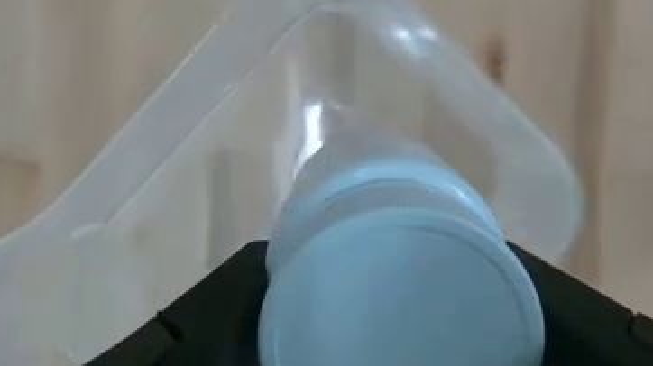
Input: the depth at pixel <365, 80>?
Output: 267mm.
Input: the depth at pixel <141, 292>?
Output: 295mm.
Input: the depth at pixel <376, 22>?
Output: 264mm.
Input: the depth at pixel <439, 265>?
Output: 79mm.
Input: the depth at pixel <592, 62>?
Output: 255mm.
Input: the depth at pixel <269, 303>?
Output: 81mm.
